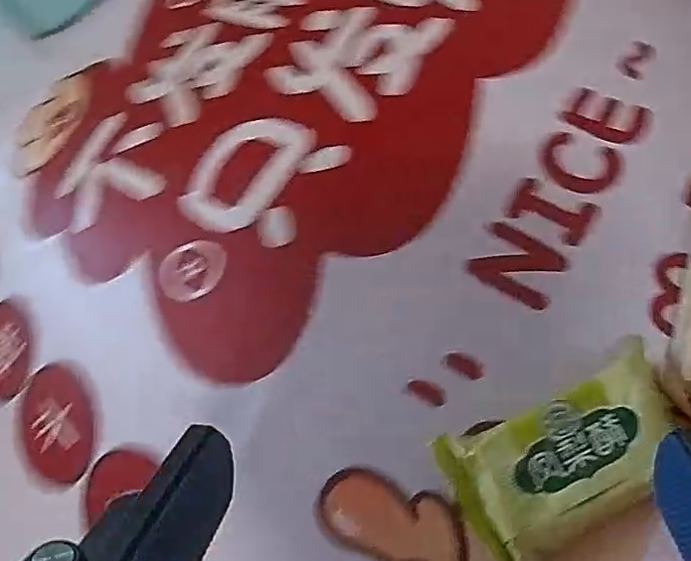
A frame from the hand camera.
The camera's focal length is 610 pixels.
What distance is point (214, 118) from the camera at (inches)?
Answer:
11.3 inches
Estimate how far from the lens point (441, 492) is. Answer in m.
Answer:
0.178 meters
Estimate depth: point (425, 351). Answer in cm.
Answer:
19.9 centimeters
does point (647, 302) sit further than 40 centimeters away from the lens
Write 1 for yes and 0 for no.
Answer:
0
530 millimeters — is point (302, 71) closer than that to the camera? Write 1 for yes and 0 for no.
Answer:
1
